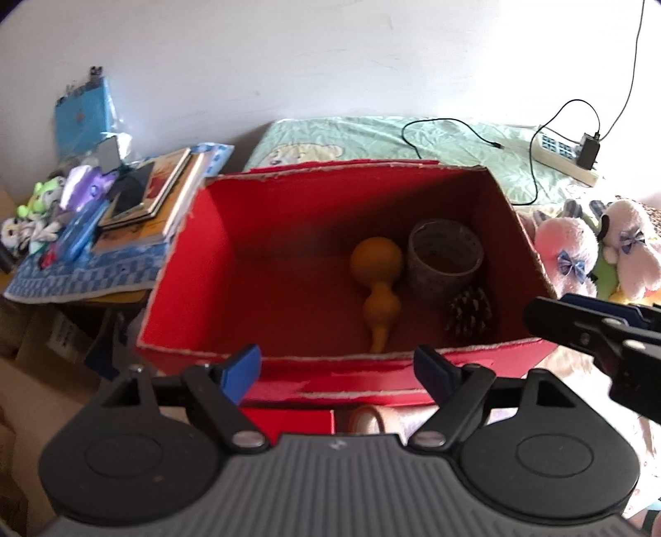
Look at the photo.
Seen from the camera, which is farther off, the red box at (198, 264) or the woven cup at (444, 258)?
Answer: woven cup
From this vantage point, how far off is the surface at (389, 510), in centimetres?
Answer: 4.0
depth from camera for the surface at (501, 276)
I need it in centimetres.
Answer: 25.8
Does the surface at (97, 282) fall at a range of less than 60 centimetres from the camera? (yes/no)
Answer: Yes.
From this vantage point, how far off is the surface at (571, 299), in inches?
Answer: 5.3
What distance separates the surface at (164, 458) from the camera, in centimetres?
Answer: 4.8
